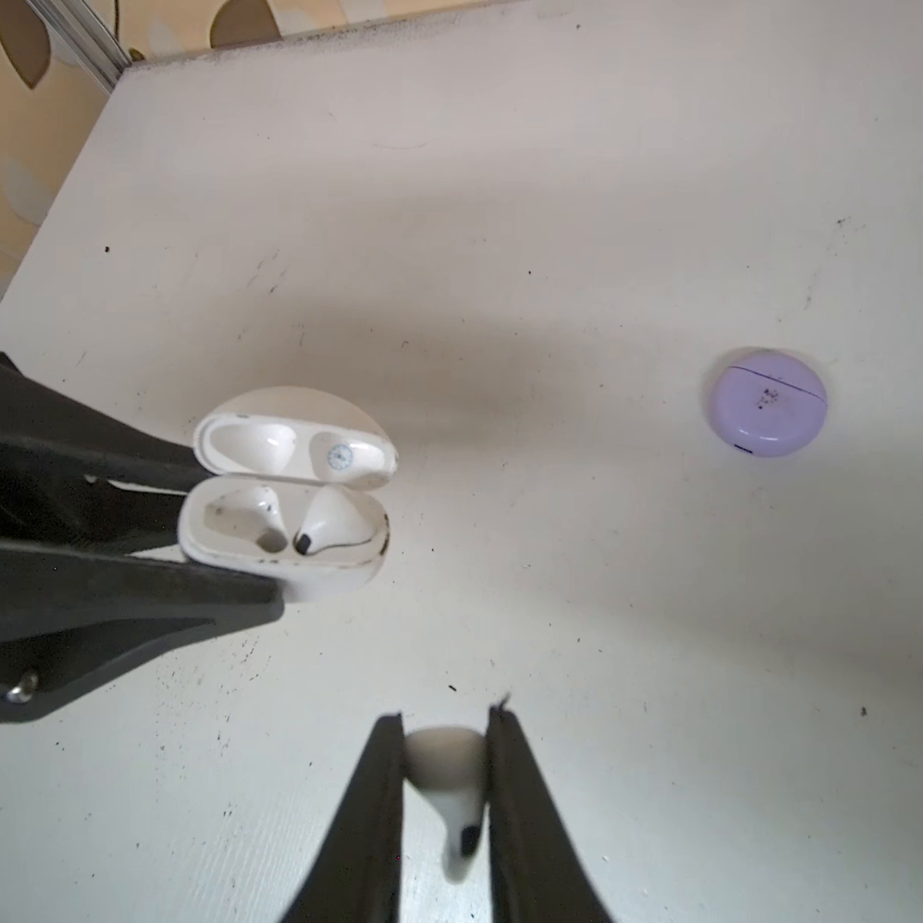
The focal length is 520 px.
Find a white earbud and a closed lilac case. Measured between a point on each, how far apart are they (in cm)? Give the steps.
White earbud: pixel (448, 771), depth ≈ 8.6 cm
Closed lilac case: pixel (771, 404), depth ≈ 24.6 cm
Offset in the image plane ≈ 16.9 cm
Depth offset = 24.6 − 8.6 = 16.0 cm
Distance = √(offset in the image plane² + depth offset²) = √(16.9² + 16.0²) = 23.3 cm
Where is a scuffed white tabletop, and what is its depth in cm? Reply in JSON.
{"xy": [567, 239], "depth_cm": 33.7}
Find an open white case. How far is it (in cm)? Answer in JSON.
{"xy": [282, 575], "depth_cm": 12.1}
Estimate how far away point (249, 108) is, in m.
0.494
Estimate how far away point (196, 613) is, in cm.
11.6
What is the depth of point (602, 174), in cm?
34.7
